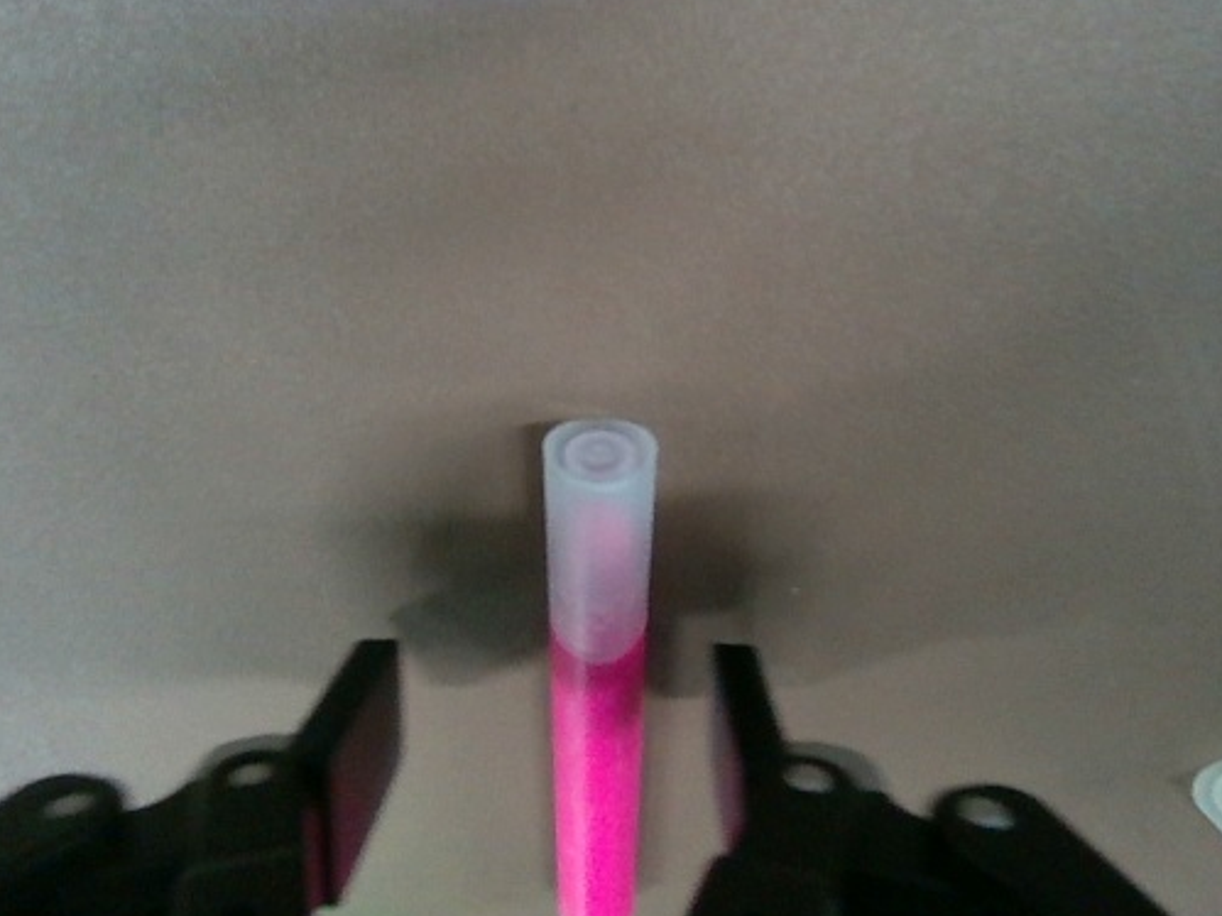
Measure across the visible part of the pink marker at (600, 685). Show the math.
Actual size: about 1.5 cm
Edge pixels: (552, 685), (642, 685)
Size in the image = 642 - 552 = 90 px
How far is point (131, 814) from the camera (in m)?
0.114
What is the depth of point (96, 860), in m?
0.104
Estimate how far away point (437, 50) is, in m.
0.105
